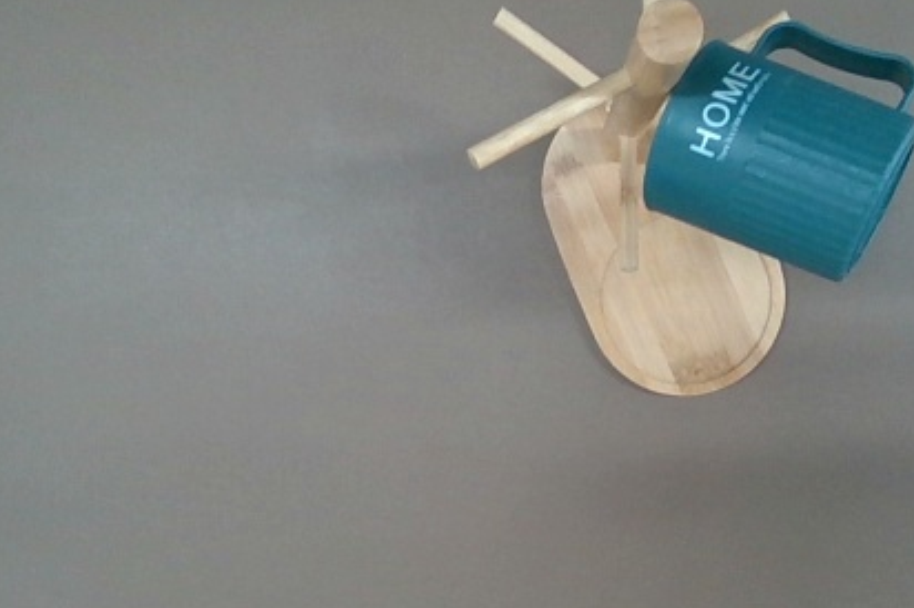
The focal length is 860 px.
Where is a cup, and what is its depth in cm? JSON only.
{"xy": [777, 160], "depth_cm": 35.5}
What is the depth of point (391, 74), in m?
0.601
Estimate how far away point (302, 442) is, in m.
0.635
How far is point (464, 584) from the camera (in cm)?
64.5
